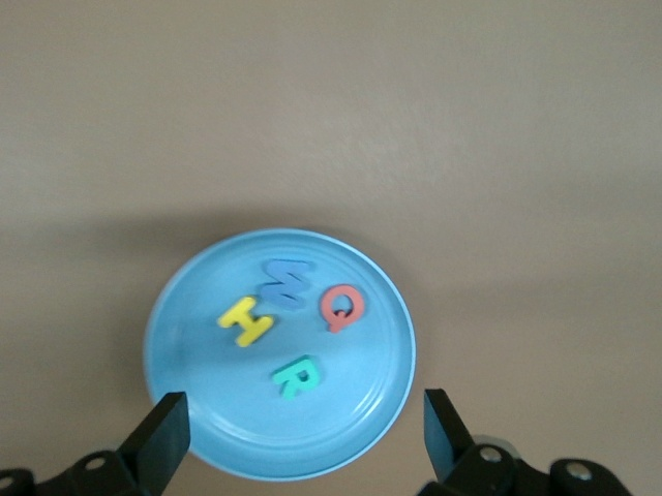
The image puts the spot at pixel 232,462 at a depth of 307 mm.
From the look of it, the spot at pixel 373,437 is 309 mm from the camera.
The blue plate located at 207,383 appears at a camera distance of 312 mm.
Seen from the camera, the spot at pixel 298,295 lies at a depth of 309 mm.
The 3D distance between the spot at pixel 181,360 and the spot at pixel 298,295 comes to 102 mm.
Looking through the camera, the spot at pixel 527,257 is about 325 mm away.
